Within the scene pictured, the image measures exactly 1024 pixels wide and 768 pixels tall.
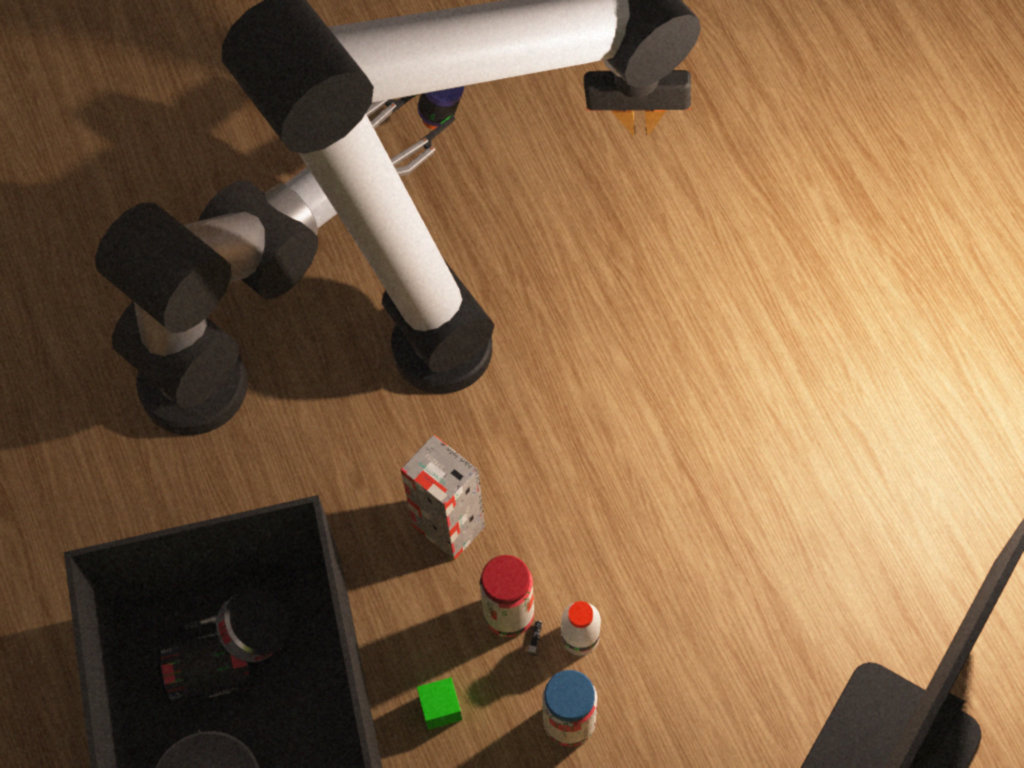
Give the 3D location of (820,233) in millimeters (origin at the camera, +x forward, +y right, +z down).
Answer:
(2387, 430, -210)

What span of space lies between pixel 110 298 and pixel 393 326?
0.397m

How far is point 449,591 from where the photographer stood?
7.148 feet

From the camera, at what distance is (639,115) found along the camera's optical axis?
8.134ft

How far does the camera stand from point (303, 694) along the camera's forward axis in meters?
2.124

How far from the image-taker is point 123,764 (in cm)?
201.8

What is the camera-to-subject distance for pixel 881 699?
209.4cm

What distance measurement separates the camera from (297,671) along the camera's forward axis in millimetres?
2137

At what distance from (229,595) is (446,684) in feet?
1.024

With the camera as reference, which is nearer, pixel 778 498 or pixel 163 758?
pixel 163 758

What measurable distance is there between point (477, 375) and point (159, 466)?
43.7 centimetres

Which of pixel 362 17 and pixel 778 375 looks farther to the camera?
pixel 362 17

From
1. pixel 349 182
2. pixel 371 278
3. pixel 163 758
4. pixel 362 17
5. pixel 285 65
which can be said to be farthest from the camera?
pixel 362 17

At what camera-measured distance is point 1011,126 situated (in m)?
2.453

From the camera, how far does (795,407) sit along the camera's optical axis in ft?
7.463

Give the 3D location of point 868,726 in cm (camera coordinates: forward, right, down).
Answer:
(208.0, 43.3, 41.6)

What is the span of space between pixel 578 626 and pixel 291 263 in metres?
0.609

